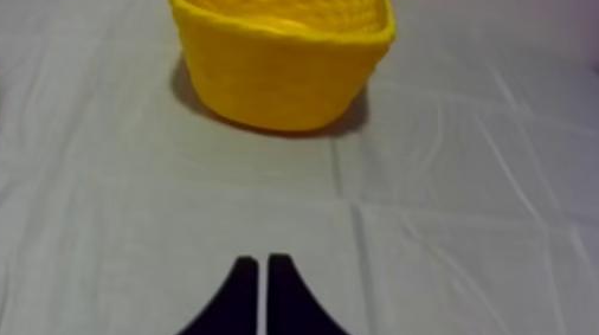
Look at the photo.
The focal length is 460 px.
point (104, 90) camera range (millimetres) ... 387
estimated depth of point (107, 313) (millimetres) ... 253
which farther point (114, 205) or point (50, 15) ... point (50, 15)
camera-nearest of point (362, 206) and point (219, 1) ... point (362, 206)
est. distance point (50, 15) to point (104, 90) (millimetres) ... 169
point (114, 205) → point (107, 313) length (millimetres) ... 84
point (390, 263) depth from viewpoint (millimetres) ... 330
